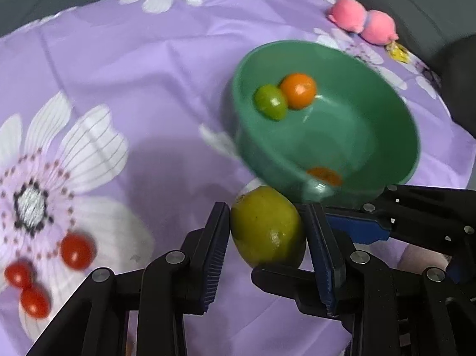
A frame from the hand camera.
Looking at the picture, what's the actual width of the small round orange at (298, 90)?
=> About 0.042 m.
Ranking the large yellow-green lemon-shaped fruit at (268, 232) and the small green lime-like fruit at (271, 102) by distance from the camera, which comes out farther?
=> Looks like the small green lime-like fruit.
How far into the scene is the round green plastic bowl at (389, 128), counting from the camera?
=> Somewhere near 0.294 m.
Determine whether the small green lime-like fruit at (271, 102) is wider than 0.05 m. Reply YES or NO.
=> NO
Depth estimate for the counter at (155, 57), please.
=> Its depth is about 0.301 m.
Depth reading at the small round orange at (298, 90)?
=> Looks like 0.305 m.
